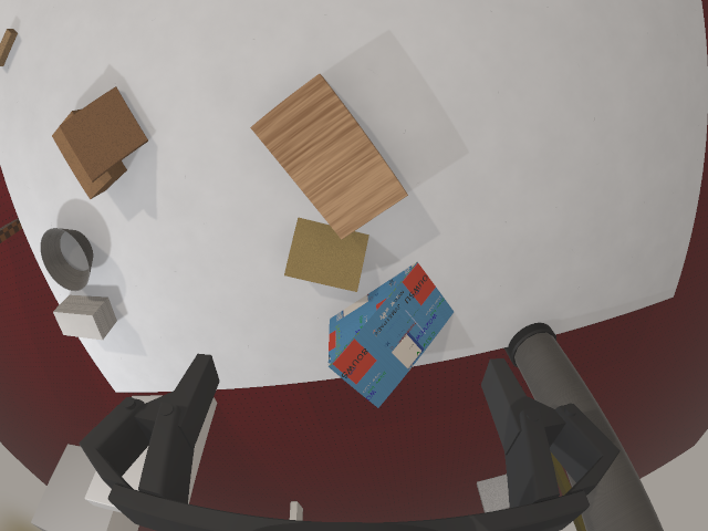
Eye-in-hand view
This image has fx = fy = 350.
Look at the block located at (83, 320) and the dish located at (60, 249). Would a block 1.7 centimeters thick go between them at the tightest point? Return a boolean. True
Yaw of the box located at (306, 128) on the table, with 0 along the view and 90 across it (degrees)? 31
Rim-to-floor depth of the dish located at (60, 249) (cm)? 3.3
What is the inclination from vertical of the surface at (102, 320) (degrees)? 1
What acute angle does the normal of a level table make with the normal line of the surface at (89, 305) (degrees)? 90
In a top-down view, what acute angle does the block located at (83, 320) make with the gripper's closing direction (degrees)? 0
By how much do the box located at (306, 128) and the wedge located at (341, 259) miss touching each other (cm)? 0.6
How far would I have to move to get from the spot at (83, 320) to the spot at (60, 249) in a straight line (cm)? 11.9
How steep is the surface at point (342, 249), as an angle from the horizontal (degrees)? 34
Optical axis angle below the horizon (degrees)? 62
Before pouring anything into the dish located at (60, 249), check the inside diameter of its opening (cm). 10.3
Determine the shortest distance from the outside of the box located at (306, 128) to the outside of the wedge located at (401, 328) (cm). 10.3
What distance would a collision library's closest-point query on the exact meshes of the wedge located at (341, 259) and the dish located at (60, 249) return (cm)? 29.3
